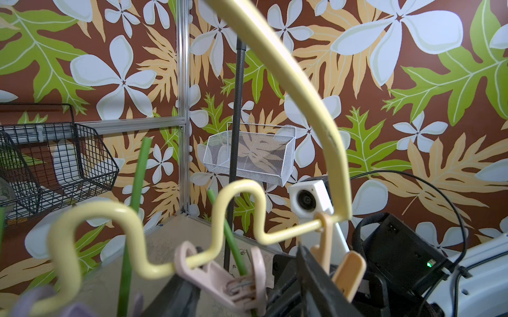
What advance is still needed to bring the fingertips level with the peach clothespin seen at [350, 272] in centimetres?
=> 0.6 centimeters
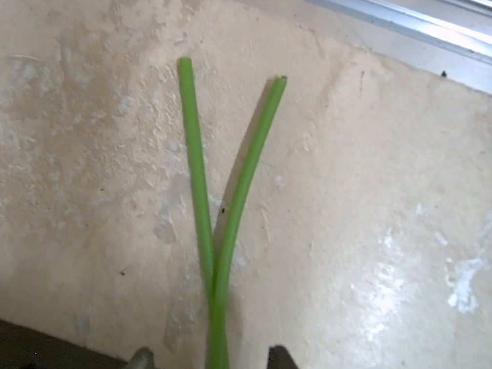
What advance is still needed to bring the fingertips level with the green stem seen at [221, 267] in centimetres?
=> 3.2 centimeters
